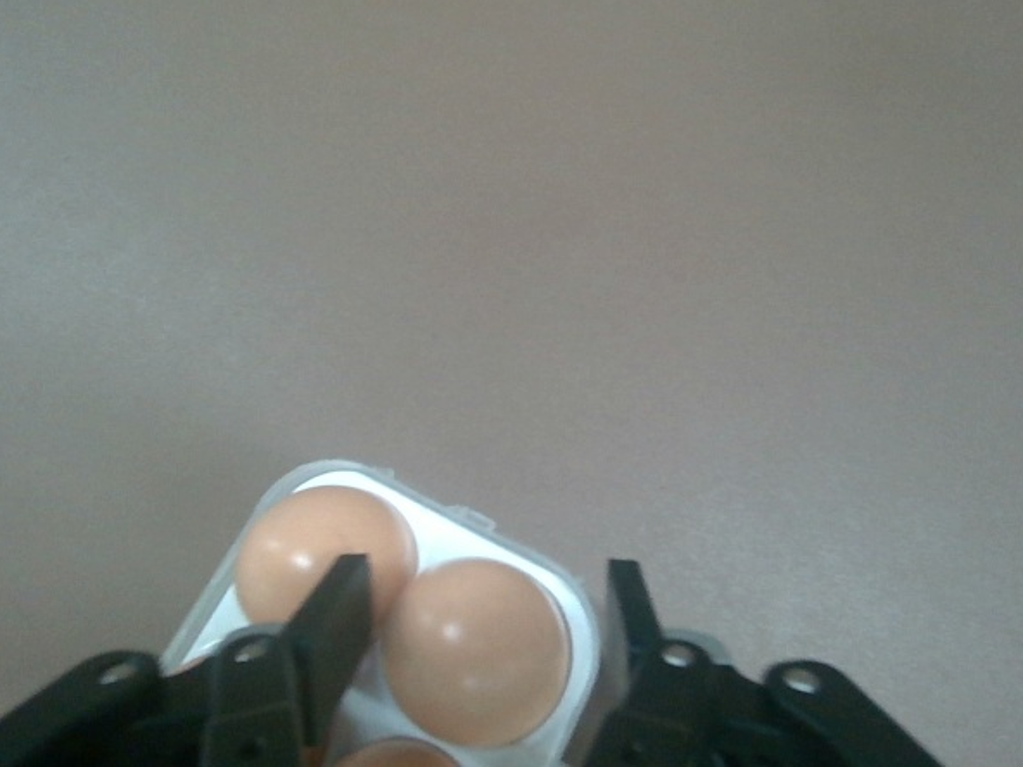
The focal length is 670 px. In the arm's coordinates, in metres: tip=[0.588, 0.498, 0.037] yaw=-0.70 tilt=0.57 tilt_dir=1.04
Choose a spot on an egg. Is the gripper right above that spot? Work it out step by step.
Egg: pixel (479, 648)
Going straight down, the gripper lands at: (490, 598)
Offset right in the picture ~ 0.000 m
Offset up in the picture ~ -0.012 m
Picture right, in the arm's axes = (cos(yaw), sin(yaw)) = (cos(-0.70), sin(-0.70)) = (0.765, -0.644)
Picture up, in the arm's axes = (-sin(yaw), cos(yaw)) = (0.644, 0.765)
Move = offset right * picture right + offset up * picture up = 0.000 * (0.765, -0.644) + (-0.012) * (0.644, 0.765) = (-0.008, -0.009) m
Goal = tip + move = (0.588, 0.498) + (-0.008, -0.009) = (0.580, 0.489) m
Length of the move = sqrt((-0.008)**2 + (-0.009)**2) = 0.012 m
Lined up (within 0.02 m)? 0.012 < 0.02, so yes
